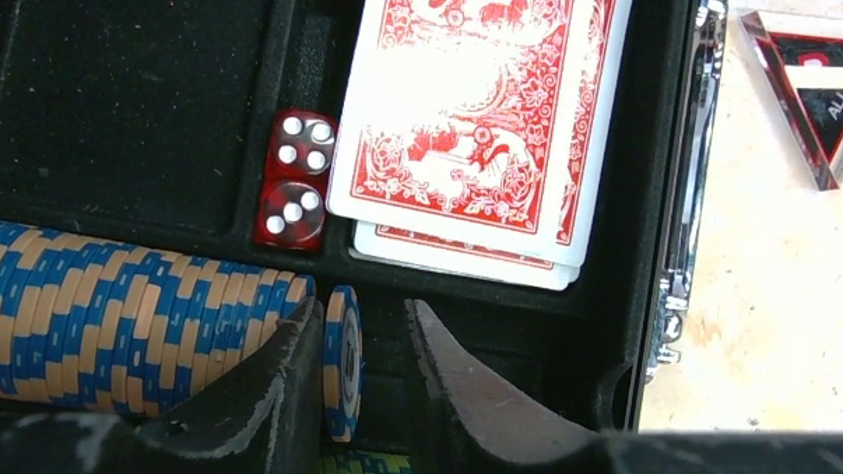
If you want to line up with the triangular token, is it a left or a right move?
right

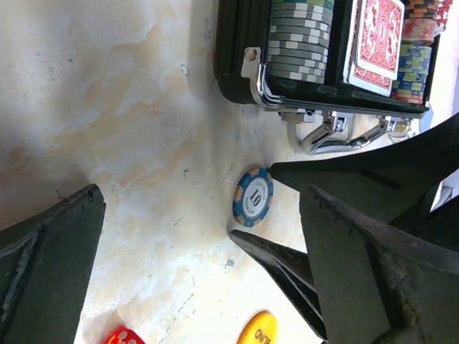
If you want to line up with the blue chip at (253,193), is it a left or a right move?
right

